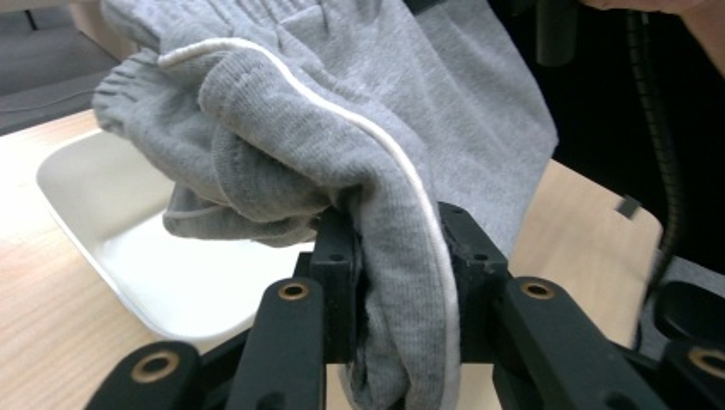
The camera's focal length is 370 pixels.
Of the pair the surface at [443, 270] and the white tray near [129, 246], the one farther out is the white tray near [129, 246].
In this image, the depth of the surface at [9, 202] is roughly 33.1 centimetres.
Seen from the camera, the surface at [363, 166] lies at a depth of 8.2 centimetres.
